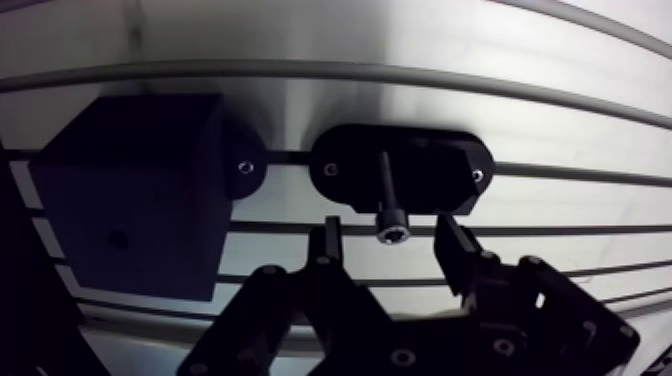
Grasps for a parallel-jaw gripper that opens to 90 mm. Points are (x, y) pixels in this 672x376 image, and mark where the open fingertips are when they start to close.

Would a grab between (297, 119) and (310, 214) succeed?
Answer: No

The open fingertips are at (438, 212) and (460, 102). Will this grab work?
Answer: Yes

